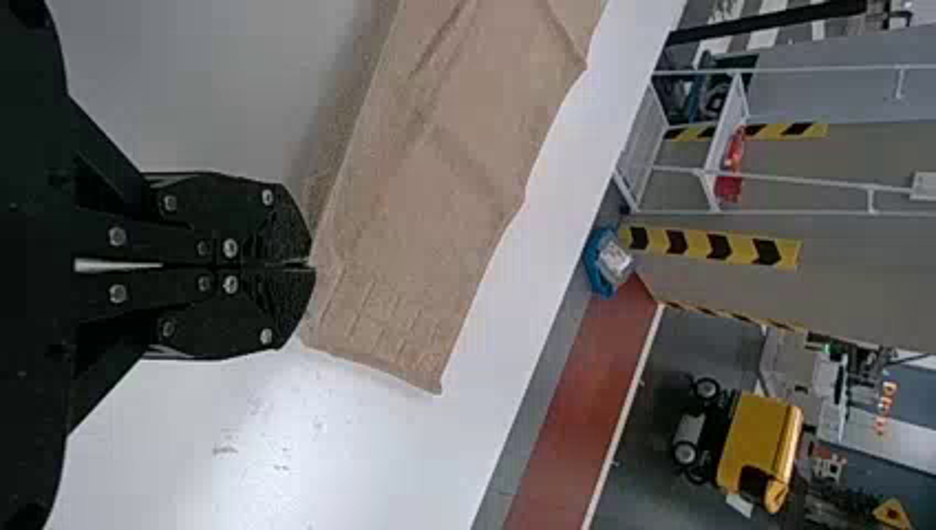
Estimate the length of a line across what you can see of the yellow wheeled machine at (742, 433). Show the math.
Actual span: about 72.7 cm
Edges: (723, 488), (756, 395)
Span in pixels = sqrt((756 - 723)^2 + (488 - 395)^2) = 99 px
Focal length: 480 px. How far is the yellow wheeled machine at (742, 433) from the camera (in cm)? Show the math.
Depth = focal length * actual span / span in pixels = 480 * 72.7 / 99 = 352.5 cm
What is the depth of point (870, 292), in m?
1.92
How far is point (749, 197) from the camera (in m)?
2.17
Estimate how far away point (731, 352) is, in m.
4.63
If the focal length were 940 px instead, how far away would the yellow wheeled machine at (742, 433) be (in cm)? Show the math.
Depth = focal length * actual span / span in pixels = 940 * 72.7 / 99 = 690.3 cm
